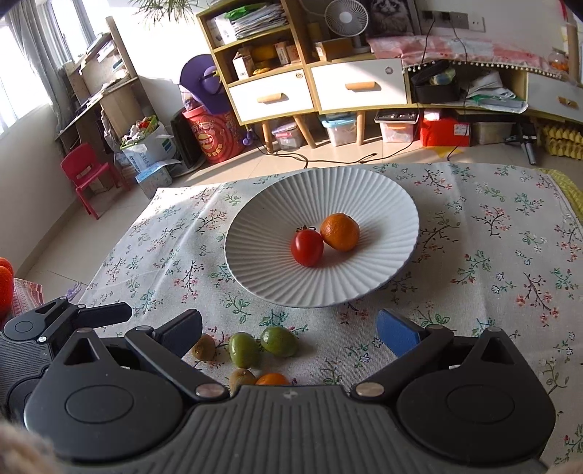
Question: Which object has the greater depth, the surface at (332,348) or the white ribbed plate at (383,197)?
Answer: The white ribbed plate at (383,197)

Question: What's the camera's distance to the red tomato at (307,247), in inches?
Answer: 10.5 inches

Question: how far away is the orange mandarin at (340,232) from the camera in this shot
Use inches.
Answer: 10.4 inches

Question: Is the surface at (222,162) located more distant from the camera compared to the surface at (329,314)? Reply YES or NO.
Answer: YES

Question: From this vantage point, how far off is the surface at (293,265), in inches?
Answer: 11.1 inches

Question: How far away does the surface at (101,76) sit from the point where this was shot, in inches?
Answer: 54.1 inches

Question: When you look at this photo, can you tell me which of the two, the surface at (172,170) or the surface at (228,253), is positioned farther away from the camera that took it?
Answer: The surface at (172,170)

